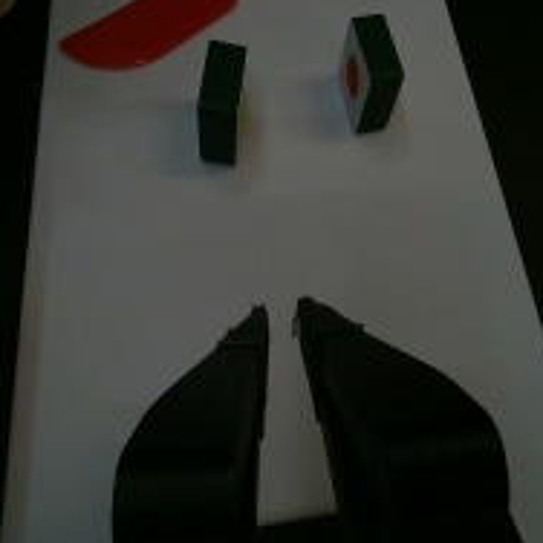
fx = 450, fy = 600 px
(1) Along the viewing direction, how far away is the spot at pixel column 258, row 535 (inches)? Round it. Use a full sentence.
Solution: The camera is separated from the spot at pixel column 258, row 535 by 7 in.
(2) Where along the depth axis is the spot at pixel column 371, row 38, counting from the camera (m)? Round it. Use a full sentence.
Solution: The z-distance from the camera to the spot at pixel column 371, row 38 is 0.22 m.
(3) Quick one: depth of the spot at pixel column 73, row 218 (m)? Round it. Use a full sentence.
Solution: In this image, the depth of the spot at pixel column 73, row 218 is roughly 0.22 m.
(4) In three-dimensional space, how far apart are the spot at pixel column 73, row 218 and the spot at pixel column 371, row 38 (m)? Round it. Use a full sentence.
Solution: Measured point to point, the spot at pixel column 73, row 218 and the spot at pixel column 371, row 38 are 0.16 m apart.
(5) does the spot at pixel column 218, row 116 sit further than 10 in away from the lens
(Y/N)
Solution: N
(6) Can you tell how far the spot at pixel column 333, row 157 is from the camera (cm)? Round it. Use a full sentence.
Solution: Measured from the camera, the spot at pixel column 333, row 157 is 23 cm away.
